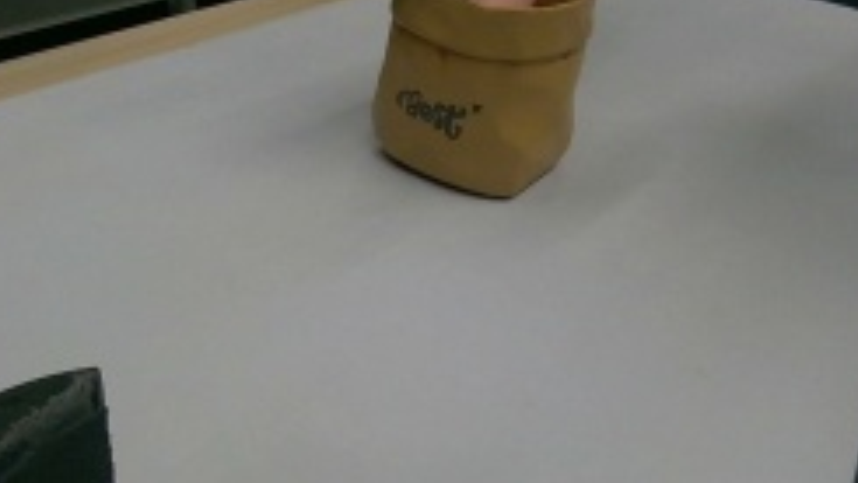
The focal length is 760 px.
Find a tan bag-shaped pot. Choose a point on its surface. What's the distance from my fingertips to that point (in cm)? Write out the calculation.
Where the fingertips would meet: at (477, 396), depth ≈ 11.4 cm
Tan bag-shaped pot: at (471, 106), depth ≈ 28.8 cm
Forward = object depth − fingertip depth = 28.8 − 11.4 = 17.4 cm
Right of the fingertips ≈ 1.2 cm
Down from the fingertips ≈ -9.8 cm
Distance = √(forward² + right² + down²) = √(17.4² + 1.2² + (-9.8)²) = 20.0 cm
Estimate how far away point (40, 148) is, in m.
0.33
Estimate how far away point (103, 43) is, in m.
0.48
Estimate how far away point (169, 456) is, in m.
0.20
